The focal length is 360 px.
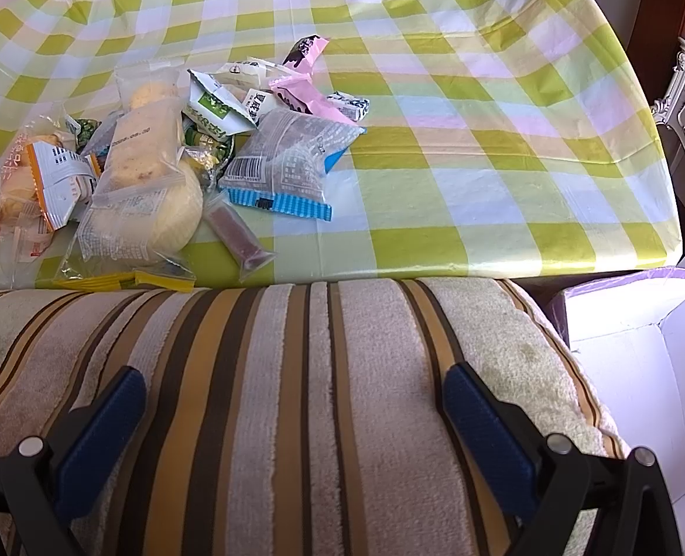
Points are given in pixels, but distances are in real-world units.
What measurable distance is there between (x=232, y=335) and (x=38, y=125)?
0.25 m

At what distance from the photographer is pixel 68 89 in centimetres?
33.8

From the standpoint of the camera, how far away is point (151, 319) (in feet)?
0.43

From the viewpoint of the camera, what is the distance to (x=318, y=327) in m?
0.13

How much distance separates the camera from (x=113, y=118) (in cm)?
21.8

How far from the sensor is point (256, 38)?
0.40m

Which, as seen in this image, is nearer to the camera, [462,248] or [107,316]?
[107,316]

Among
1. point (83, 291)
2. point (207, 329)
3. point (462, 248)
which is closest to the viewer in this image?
point (207, 329)

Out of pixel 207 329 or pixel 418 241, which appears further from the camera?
pixel 418 241

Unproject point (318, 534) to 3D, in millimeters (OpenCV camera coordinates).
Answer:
(-4, 62, 70)

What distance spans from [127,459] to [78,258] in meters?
0.13

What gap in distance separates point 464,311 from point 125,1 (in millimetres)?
682

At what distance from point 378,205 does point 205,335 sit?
0.473 feet

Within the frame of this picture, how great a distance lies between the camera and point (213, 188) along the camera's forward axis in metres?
0.22

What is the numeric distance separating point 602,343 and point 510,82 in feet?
1.01

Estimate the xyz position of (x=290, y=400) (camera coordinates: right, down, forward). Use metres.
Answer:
(-0.015, 0.037, 0.103)

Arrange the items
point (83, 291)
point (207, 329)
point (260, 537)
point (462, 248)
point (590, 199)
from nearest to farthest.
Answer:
point (260, 537) < point (207, 329) < point (83, 291) < point (462, 248) < point (590, 199)

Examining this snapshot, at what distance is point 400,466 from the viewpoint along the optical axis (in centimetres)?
8.7

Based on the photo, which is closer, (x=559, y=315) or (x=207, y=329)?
(x=207, y=329)

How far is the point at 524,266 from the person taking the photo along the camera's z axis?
0.21 m

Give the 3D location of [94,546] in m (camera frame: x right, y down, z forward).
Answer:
(-0.061, 0.072, 0.057)

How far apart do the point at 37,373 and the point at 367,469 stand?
0.12 m

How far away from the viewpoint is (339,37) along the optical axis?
1.305ft
